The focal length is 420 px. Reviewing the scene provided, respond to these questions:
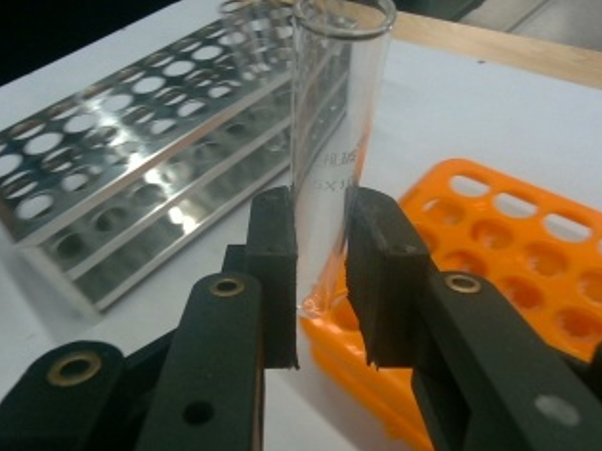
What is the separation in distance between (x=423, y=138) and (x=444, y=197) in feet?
0.390

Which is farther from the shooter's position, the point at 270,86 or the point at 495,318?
the point at 270,86

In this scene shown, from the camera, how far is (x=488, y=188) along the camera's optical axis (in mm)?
211

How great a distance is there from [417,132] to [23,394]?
299 mm

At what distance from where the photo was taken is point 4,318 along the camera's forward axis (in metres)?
0.238

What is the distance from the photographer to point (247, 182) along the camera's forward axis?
27.2 cm

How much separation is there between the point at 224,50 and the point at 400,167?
0.463 ft

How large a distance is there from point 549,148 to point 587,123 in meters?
0.041

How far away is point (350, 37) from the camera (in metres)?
0.063

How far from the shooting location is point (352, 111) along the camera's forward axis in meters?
0.072

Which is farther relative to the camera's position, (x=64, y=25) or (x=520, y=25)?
(x=520, y=25)

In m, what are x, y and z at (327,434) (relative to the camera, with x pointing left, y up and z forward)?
(-0.012, -0.091, 0.180)

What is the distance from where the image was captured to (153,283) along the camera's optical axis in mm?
243

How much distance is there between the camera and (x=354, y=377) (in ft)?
0.518

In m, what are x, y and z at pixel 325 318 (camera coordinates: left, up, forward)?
(-0.010, -0.036, 0.162)

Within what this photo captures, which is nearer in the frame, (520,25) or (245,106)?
(245,106)

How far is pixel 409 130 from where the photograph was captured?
0.313 meters

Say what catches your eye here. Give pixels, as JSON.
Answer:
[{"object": "clear glass test tube", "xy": [335, 142]}]
